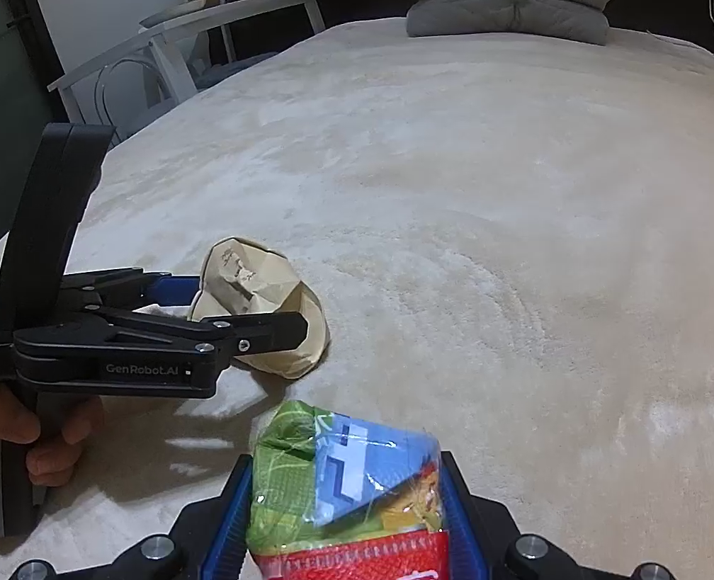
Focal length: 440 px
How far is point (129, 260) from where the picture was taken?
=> Approx. 0.355 meters
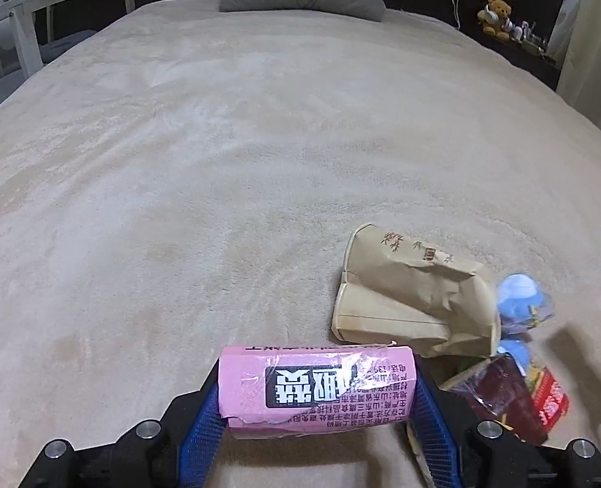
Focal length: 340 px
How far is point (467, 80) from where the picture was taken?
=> Approx. 0.574 meters
